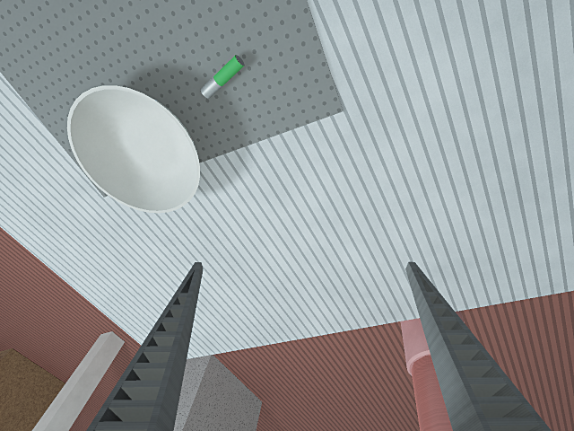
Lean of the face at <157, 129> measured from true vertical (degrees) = 90°
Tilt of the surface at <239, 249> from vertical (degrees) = 90°
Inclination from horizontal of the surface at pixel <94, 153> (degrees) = 51°
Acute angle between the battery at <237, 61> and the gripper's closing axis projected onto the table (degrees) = 40°
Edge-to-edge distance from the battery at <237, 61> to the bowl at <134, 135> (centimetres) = 3.0 centimetres
